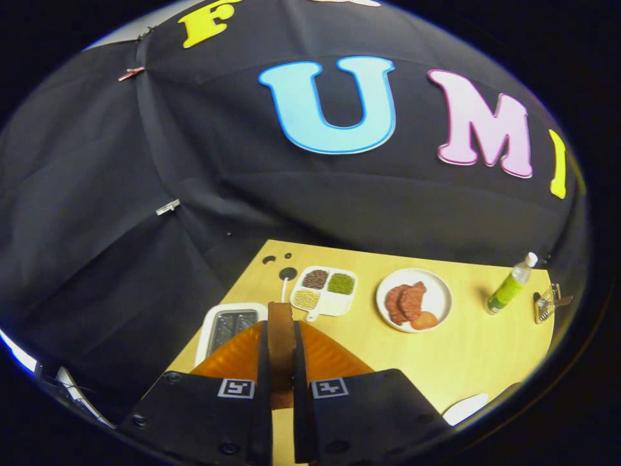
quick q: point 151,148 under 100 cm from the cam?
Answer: Yes.
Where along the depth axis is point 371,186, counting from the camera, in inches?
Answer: 21.6 in.
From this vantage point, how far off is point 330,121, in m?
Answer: 0.450 m.
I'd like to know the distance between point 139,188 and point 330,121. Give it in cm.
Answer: 65.7 cm.
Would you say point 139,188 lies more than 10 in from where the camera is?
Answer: Yes.
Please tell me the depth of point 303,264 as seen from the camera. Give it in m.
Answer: 0.659 m.
